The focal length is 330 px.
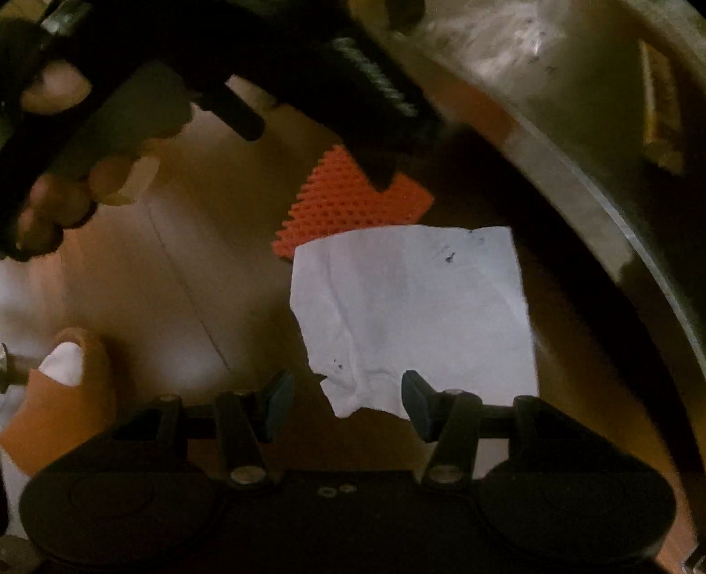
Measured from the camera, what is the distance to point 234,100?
178mm

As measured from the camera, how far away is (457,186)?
0.790 feet

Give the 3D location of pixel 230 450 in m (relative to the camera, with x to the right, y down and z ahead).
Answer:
(-0.027, 0.035, 0.063)

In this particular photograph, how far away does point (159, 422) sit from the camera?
0.07 metres

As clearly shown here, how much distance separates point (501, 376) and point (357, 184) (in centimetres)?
17.1

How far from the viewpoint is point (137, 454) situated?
0.176 feet

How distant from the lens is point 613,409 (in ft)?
0.61

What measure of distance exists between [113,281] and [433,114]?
0.31 m

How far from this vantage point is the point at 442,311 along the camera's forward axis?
21.4cm

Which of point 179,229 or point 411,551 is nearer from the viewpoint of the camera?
point 411,551

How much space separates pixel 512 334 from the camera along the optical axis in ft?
0.68

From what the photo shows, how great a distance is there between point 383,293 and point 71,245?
0.36 meters

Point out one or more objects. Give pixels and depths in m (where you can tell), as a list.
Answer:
- white paper [414, 309]: 0.216 m
- orange net [351, 210]

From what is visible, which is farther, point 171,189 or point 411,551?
point 171,189

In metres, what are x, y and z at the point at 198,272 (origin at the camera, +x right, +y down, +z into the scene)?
(-0.126, -0.012, 0.253)

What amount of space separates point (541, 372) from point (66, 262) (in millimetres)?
481

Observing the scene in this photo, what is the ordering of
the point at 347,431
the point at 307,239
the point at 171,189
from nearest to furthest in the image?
the point at 347,431, the point at 307,239, the point at 171,189

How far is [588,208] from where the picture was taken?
0.15 meters
